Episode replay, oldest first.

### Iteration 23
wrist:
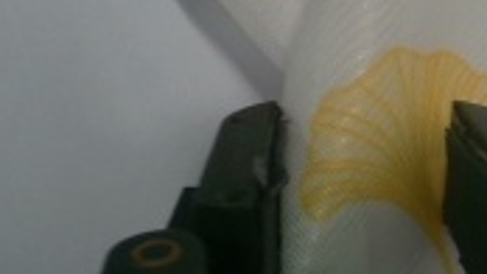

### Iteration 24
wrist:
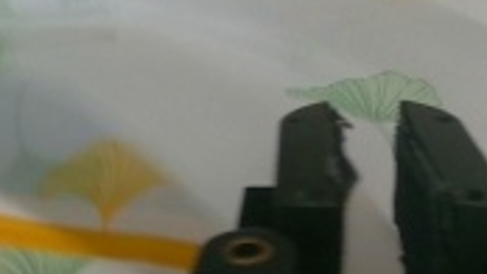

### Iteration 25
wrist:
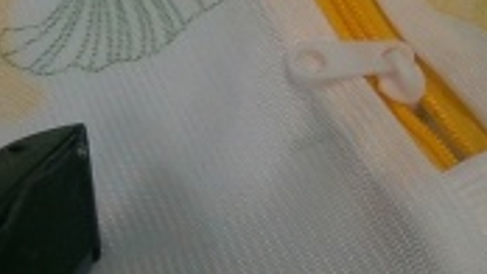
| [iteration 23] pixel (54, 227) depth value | 11.4 cm |
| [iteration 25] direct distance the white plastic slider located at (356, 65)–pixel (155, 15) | 4.1 cm |
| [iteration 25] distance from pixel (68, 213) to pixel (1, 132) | 4.0 cm |
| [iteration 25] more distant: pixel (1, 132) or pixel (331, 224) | pixel (1, 132) |
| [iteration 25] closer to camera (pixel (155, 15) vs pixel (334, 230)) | pixel (334, 230) |
